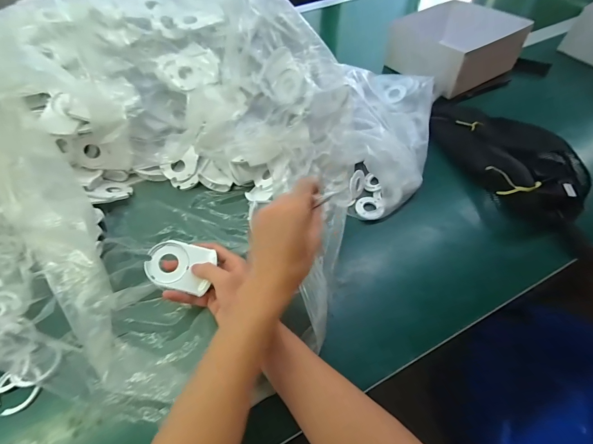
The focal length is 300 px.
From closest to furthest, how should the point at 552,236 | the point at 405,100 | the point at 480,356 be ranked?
the point at 552,236, the point at 405,100, the point at 480,356

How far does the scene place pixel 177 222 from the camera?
47.1 centimetres

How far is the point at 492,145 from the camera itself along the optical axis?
52.4 cm

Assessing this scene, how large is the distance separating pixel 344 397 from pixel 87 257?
0.337 m

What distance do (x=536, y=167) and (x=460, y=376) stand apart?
695mm

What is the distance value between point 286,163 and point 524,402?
0.970 m

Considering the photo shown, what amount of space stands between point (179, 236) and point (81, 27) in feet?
1.190

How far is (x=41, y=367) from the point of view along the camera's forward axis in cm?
37.2

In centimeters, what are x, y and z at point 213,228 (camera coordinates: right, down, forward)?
(-12.9, 1.0, 47.2)

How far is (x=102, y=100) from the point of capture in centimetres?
42.8

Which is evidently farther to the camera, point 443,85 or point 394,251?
point 443,85

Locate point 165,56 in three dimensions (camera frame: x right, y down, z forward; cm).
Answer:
(-21.4, -27.2, 49.0)

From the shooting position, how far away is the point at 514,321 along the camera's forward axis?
890 mm

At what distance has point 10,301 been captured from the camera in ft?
1.292

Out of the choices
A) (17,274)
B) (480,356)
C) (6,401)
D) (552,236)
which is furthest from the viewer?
(480,356)

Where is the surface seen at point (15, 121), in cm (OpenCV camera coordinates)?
(-40.5, -14.5, 43.2)

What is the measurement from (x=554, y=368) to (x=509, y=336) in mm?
129

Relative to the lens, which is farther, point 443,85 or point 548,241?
point 443,85

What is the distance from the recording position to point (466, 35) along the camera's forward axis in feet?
2.431

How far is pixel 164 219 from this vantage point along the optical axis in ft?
1.567

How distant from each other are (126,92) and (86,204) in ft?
0.592

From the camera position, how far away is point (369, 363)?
1.212 ft

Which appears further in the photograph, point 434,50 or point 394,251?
point 434,50
